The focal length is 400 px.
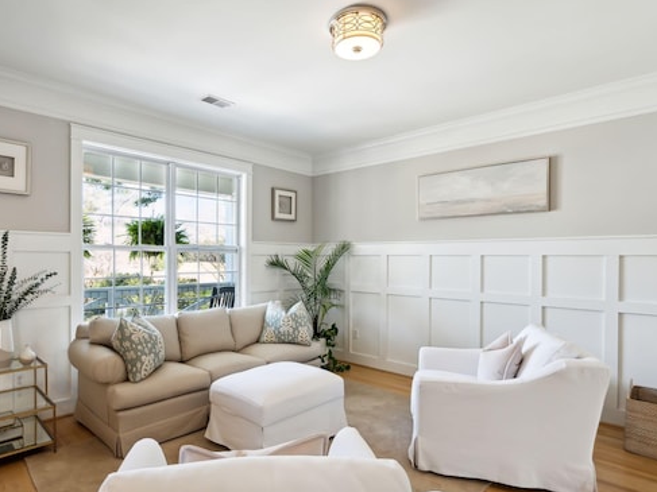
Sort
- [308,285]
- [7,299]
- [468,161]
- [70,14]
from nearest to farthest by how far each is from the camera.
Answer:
[70,14] < [7,299] < [468,161] < [308,285]

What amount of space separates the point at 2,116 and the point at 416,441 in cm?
357

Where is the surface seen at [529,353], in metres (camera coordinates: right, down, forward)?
(1.22, 0.67, 2.54)

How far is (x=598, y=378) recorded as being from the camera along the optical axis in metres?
2.11

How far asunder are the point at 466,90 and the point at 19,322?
12.5ft

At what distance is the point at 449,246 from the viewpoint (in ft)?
13.3

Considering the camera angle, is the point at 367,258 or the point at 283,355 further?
the point at 367,258

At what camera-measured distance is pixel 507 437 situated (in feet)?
7.36

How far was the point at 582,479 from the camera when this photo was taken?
215cm

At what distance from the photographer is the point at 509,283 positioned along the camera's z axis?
3.72m

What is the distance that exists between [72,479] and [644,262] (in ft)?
13.4

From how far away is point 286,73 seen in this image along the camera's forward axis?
9.46 ft

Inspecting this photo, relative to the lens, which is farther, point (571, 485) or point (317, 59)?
point (317, 59)

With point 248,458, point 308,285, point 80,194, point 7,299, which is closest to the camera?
point 248,458

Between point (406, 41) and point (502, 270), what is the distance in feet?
7.30

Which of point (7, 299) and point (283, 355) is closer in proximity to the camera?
point (7, 299)

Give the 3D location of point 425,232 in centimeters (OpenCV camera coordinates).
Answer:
(99, -13, 425)

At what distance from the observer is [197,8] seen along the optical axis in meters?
2.12

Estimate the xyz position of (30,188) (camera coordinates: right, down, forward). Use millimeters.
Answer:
(-2227, -431, 2830)

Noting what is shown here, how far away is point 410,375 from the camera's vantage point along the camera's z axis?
167 inches

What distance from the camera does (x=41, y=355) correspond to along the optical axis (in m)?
2.84

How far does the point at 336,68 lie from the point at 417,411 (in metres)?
2.32

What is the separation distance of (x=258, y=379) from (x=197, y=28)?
219cm
